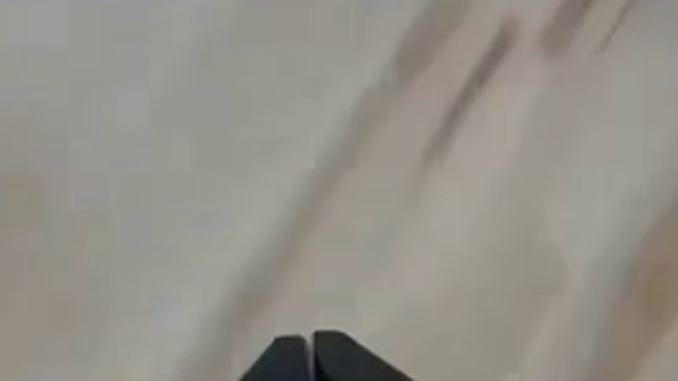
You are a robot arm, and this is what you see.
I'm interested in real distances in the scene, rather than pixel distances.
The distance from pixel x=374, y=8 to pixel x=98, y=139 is 7.8 centimetres.
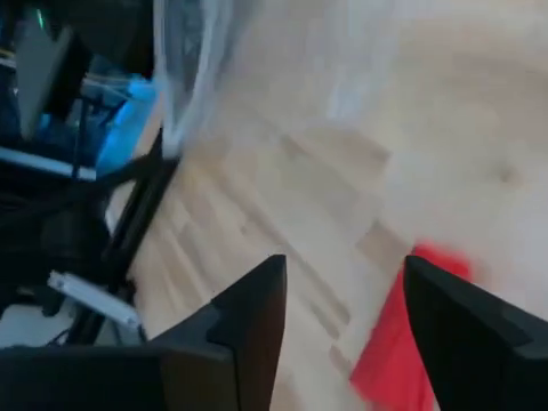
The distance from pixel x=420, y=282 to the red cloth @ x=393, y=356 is 21.0 centimetres.
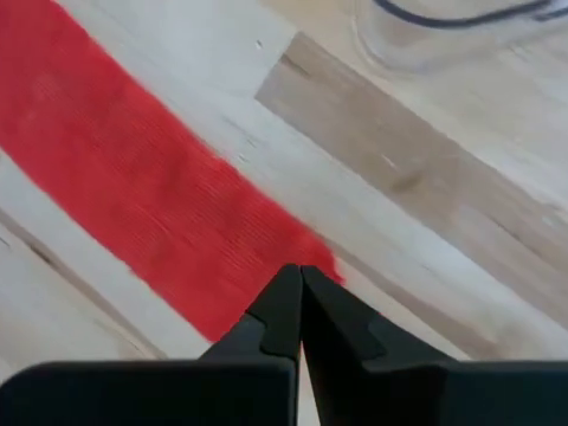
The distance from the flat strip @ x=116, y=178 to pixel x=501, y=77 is 22.8 centimetres.
